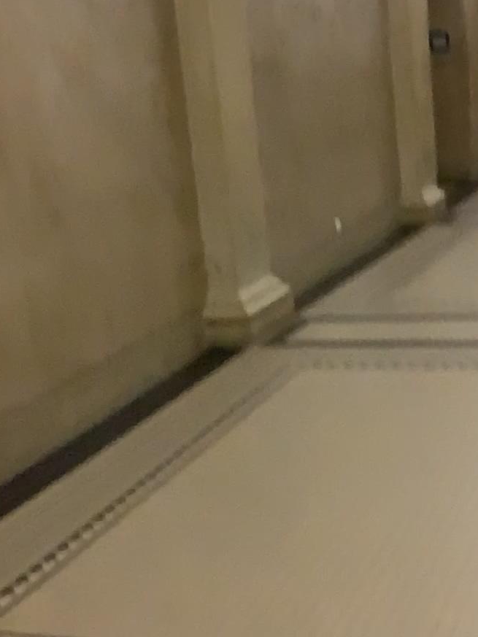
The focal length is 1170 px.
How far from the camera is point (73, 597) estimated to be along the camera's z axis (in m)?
3.26

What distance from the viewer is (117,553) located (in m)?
3.51

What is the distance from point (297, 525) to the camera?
11.7 ft

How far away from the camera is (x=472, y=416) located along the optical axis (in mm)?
4417

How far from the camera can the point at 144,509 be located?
383 centimetres

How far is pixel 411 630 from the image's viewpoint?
2873mm

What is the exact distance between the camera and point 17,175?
4.73m
